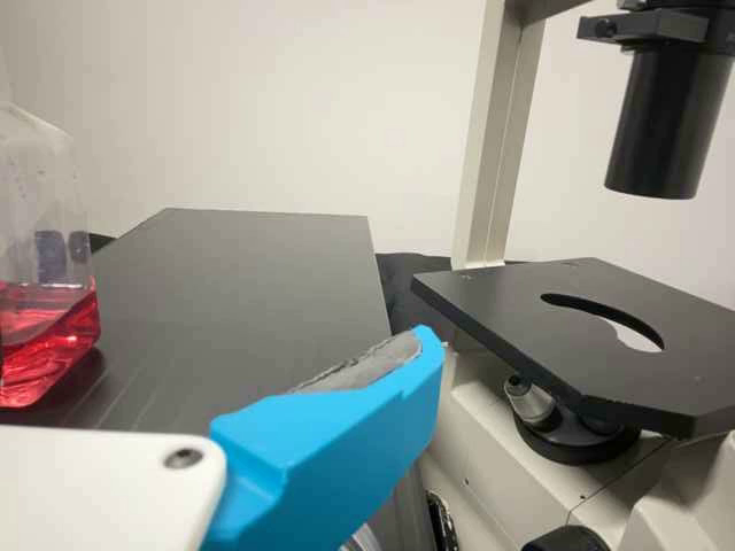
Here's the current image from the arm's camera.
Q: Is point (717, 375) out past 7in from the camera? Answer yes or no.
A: yes
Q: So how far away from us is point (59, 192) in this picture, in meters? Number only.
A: 0.233
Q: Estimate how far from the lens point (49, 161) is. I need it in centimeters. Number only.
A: 22.5
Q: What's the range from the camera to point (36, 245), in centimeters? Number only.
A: 22.0
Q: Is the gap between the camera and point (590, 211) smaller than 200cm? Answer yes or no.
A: yes
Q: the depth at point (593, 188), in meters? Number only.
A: 0.904
